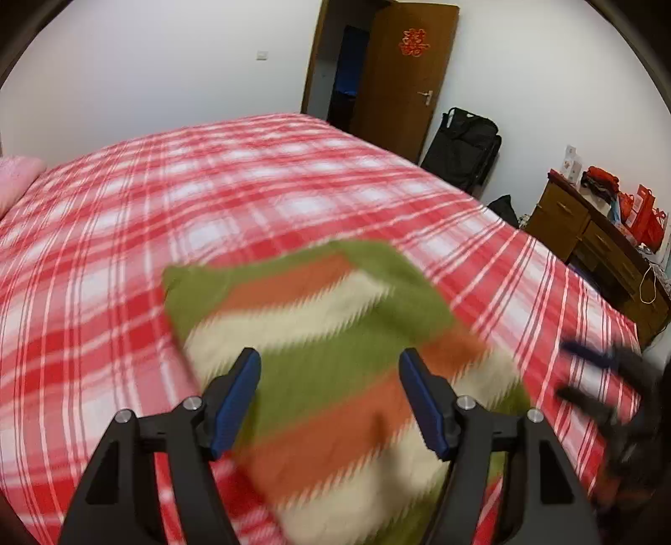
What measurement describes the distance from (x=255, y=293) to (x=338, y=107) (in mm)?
4265

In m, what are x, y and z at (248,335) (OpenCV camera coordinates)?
(-0.054, 0.034, 0.168)

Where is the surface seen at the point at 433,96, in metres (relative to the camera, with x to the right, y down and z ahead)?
(0.934, -1.671, 1.666)

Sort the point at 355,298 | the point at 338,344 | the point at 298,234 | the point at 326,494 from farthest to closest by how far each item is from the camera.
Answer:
the point at 298,234 → the point at 355,298 → the point at 338,344 → the point at 326,494

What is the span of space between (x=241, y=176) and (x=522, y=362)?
548mm

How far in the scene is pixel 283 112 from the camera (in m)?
1.823

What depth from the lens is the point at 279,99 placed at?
5.623 ft

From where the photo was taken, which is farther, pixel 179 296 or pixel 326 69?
pixel 326 69

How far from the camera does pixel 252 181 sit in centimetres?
43.3

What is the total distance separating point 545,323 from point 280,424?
38.7 centimetres

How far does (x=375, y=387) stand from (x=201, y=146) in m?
0.759

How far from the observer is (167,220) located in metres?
0.323

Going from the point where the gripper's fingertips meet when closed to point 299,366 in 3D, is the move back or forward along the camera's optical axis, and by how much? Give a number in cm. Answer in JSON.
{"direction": "forward", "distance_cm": 2.4}

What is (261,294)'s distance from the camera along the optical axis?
7.98 inches

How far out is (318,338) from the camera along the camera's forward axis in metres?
0.176

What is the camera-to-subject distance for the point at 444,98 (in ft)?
5.419

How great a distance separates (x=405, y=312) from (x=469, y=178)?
1990 millimetres

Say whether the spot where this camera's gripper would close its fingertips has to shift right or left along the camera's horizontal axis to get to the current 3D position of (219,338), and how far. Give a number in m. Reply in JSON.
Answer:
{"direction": "left", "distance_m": 0.074}

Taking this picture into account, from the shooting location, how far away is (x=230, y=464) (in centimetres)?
14.0

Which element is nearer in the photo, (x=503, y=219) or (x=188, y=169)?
(x=188, y=169)

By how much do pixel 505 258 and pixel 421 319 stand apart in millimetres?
347

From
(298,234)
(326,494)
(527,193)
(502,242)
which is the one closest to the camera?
(326,494)

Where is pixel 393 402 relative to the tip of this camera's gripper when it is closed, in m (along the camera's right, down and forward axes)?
(0.041, 0.038, 0.015)

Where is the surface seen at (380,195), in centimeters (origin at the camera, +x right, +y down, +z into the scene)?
(10.5, -18.0, 48.3)

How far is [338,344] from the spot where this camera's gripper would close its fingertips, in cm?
4.5

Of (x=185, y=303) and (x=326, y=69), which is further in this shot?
(x=326, y=69)

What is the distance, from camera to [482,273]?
351 mm
